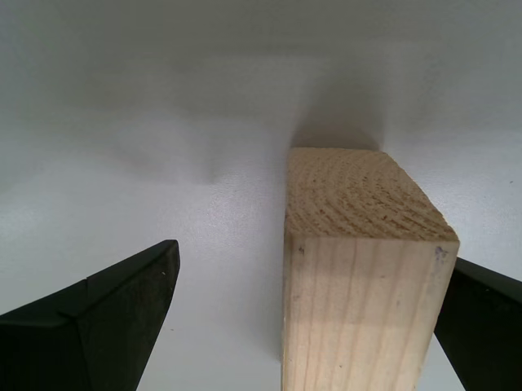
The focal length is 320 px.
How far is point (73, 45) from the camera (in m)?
0.11
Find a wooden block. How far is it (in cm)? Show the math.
Position in the image: (370, 248)
Edge pixels: (285, 269), (451, 272)
Span in the image = sqrt((451 - 285)**2 + (272 - 269)**2) = 166 px
Physical span ~ 3.6 cm
Distance = focal length * physical span / span in the image = 320 * 3.6 / 166 = 6.9 cm
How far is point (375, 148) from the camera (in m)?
0.12
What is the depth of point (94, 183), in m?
0.14
